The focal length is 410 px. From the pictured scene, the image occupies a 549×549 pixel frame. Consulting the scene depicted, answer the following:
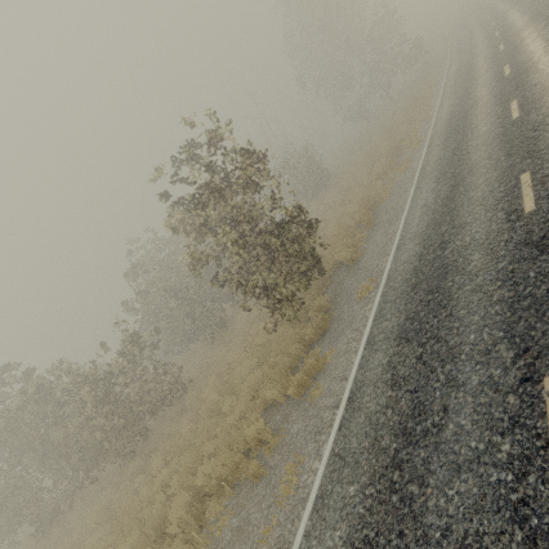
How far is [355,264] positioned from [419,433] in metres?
8.16

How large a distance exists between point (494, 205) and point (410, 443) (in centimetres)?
497

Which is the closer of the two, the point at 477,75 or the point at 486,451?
the point at 486,451

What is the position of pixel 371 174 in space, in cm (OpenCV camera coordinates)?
(480, -489, 1973)

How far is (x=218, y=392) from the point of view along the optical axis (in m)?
14.2

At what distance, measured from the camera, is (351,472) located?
564 cm

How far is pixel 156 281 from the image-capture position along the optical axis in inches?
908

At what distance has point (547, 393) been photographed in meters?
3.96

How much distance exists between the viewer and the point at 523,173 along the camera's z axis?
298 inches

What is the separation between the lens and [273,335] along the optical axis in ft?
43.7

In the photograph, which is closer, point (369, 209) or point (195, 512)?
point (195, 512)

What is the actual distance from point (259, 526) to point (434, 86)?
92.9 ft

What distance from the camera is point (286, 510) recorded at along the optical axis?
21.6ft

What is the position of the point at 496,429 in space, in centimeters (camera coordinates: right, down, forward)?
(229, 159, 415)

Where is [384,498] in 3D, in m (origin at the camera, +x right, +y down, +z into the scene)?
(1.29, 2.59, 4.79)

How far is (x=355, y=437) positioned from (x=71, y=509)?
18.1 metres

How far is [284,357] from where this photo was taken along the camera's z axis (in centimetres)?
1117

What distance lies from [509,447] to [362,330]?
5.06m

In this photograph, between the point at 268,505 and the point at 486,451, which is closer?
the point at 486,451

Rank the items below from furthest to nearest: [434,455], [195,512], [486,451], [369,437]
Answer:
[195,512] → [369,437] → [434,455] → [486,451]

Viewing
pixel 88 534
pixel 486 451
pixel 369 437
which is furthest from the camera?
pixel 88 534

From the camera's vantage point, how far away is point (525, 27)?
55.2ft

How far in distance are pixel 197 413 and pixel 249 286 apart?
6537mm
